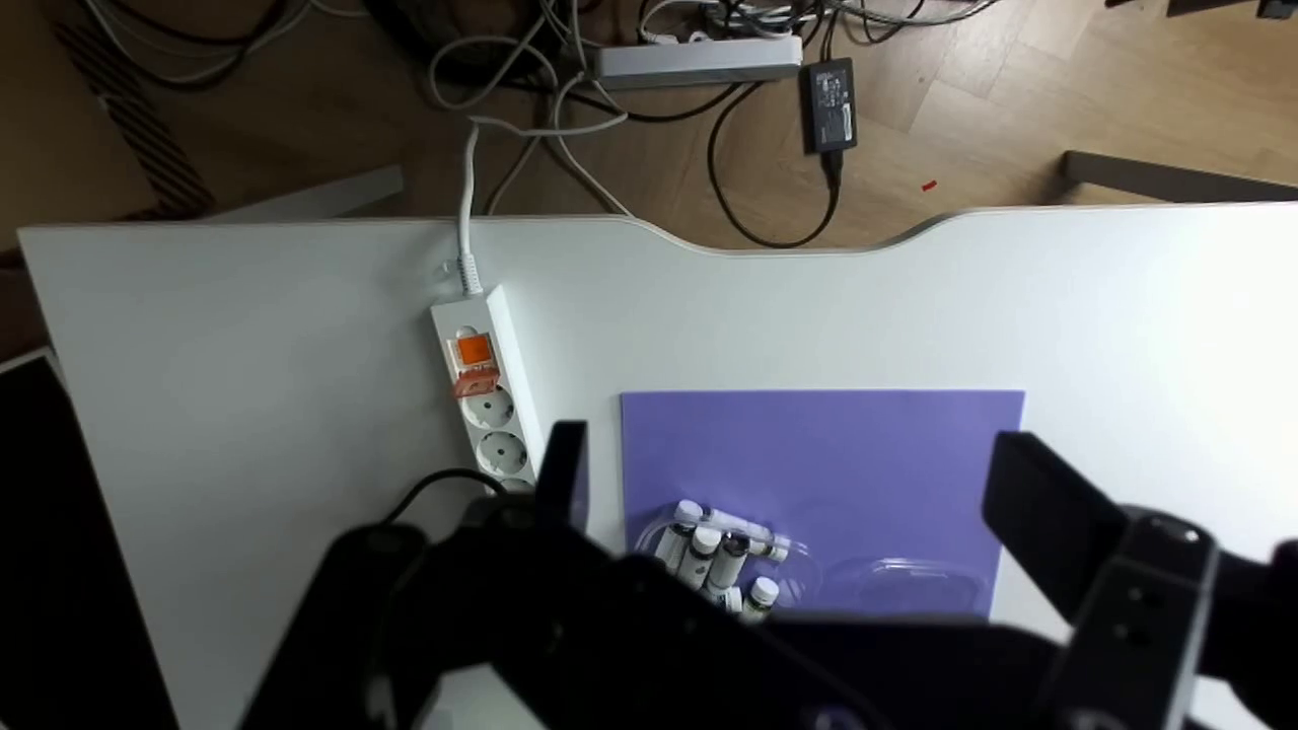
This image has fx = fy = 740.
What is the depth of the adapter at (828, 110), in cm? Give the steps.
True size ≈ 13.2 cm
Opposite edges: (826, 62), (831, 151)
Apparent size = sqrt((831 - 826)^2 + (151 - 62)^2) = 89 px
Distance = focal length * true size / apparent size = 740 * 13.2 / 89 = 109.8 cm
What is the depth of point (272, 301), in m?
0.589
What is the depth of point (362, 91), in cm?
127.6
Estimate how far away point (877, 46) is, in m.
1.173
